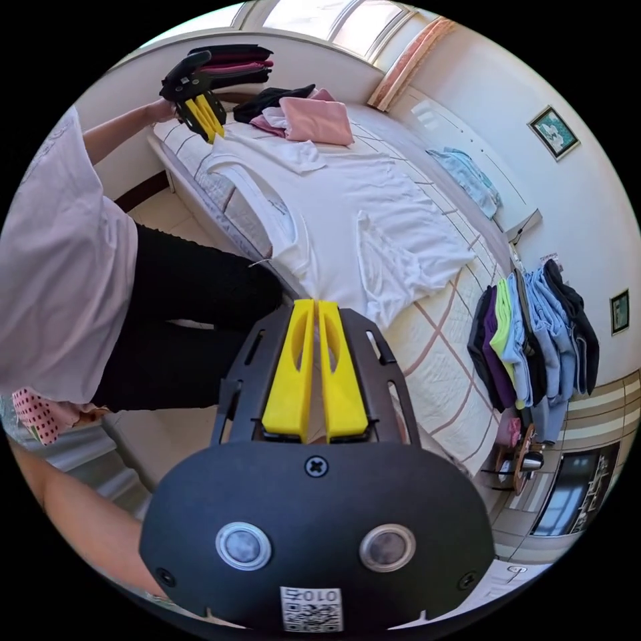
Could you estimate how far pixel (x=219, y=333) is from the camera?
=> In camera coordinates, pixel (x=219, y=333) has a depth of 12.8 inches.
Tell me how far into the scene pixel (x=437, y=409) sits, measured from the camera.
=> The picture puts pixel (x=437, y=409) at a depth of 13.4 inches.
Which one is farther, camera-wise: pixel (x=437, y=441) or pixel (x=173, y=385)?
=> Of pixel (x=437, y=441) and pixel (x=173, y=385), the camera is farther from pixel (x=437, y=441).
